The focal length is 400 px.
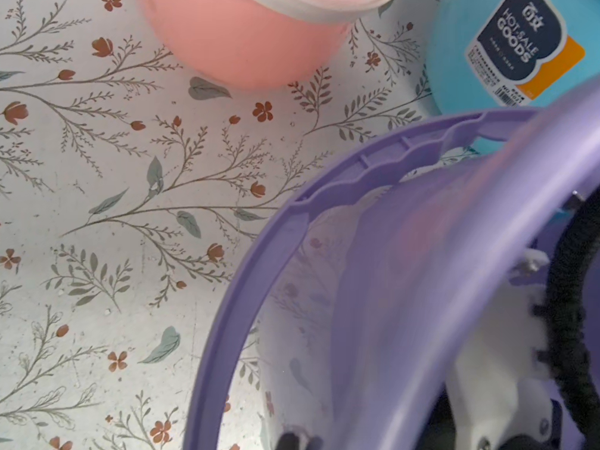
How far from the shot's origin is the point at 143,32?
1.029 feet

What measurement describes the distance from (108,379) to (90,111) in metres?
0.174

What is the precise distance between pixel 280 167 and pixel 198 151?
62 millimetres

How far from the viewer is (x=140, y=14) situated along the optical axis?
0.317 meters

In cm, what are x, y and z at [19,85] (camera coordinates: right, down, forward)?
(-19.7, -9.2, 28.9)

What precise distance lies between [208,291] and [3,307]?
0.124 meters

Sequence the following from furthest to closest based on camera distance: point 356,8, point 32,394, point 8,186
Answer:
point 8,186, point 32,394, point 356,8

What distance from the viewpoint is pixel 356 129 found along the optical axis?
32.3 cm

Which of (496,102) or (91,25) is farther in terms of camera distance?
(91,25)

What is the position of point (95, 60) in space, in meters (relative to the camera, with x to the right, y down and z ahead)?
(-0.151, -0.114, 0.302)

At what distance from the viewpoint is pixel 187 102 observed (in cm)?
30.5

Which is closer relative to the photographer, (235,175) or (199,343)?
(199,343)

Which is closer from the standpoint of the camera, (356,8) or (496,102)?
(356,8)

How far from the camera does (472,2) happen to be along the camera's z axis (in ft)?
0.808

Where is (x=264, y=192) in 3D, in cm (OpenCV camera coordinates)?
(-2.6, -2.2, 29.8)

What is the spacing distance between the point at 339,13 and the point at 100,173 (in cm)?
19.0

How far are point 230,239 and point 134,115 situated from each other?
11.1cm

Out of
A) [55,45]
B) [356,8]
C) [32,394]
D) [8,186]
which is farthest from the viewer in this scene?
[55,45]

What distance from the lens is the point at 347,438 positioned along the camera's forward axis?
0.208ft

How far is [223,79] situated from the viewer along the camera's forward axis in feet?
0.974

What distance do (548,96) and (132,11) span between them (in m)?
0.302

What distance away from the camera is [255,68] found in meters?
0.278

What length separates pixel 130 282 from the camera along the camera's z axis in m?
0.269
